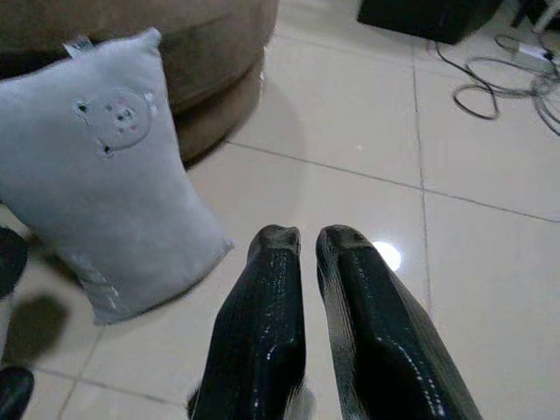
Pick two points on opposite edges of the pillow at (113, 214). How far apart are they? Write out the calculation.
True size ~ 38.3 cm
Opposite edges: (61, 61), (146, 309)
Apparent size = sqrt((146 - 61)**2 + (309 - 61)**2) = 262 px
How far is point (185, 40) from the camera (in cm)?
54.2
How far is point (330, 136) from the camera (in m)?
0.93
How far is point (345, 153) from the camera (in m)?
0.90
